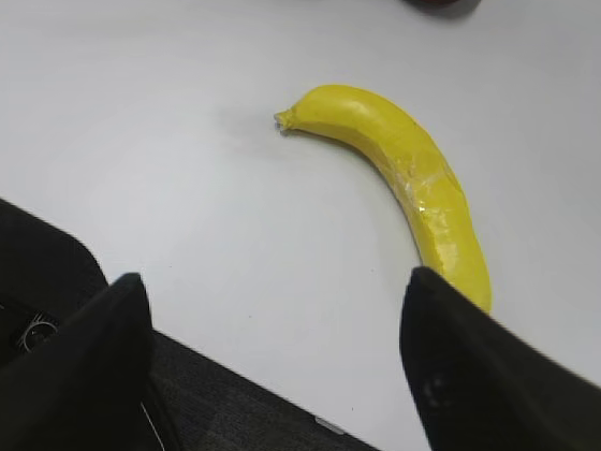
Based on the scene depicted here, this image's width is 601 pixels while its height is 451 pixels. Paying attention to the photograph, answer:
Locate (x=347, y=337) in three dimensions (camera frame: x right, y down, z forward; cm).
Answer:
(2.6, 6.3, 30.1)

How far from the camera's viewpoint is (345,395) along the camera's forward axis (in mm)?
292

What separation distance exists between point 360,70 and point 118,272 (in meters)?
0.20

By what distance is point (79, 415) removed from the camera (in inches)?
3.32

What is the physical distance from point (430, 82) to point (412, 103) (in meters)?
0.02

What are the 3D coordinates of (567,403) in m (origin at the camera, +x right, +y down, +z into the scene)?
(0.035, 0.023, 0.072)

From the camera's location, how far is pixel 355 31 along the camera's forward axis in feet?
1.17

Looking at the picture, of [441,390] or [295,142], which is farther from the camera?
[295,142]

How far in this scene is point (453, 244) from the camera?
0.948 ft

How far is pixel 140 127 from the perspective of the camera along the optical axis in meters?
0.32

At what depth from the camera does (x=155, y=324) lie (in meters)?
0.29

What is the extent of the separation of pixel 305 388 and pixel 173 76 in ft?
0.68

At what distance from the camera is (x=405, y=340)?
123 mm

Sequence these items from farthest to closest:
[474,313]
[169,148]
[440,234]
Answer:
[169,148] → [440,234] → [474,313]

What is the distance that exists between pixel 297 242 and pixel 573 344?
168mm

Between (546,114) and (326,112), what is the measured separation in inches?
6.02

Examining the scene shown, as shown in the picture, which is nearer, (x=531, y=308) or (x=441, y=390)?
(x=441, y=390)

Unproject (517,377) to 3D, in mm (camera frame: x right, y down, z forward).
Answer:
(31, 22, 78)

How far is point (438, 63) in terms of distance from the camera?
355mm

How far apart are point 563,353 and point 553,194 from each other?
3.79 inches

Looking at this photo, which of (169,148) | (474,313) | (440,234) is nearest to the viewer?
(474,313)

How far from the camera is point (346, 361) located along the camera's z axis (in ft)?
0.97

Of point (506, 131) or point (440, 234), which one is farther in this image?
point (506, 131)
